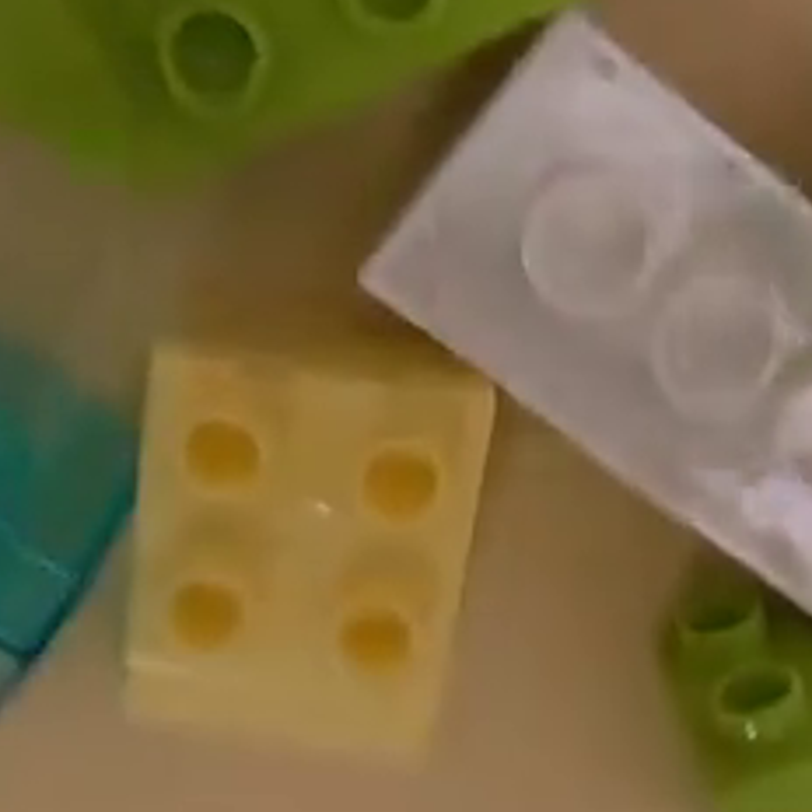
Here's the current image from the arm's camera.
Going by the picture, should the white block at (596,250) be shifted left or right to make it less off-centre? left
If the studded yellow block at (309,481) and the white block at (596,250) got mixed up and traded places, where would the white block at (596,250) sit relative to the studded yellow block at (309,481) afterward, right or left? left
